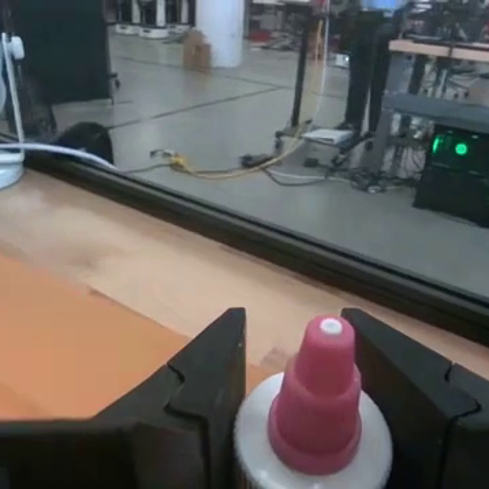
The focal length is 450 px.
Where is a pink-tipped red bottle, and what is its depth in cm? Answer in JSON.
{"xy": [312, 432], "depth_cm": 6.6}
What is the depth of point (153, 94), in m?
4.19
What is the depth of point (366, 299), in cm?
27.9
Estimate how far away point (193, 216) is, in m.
0.34
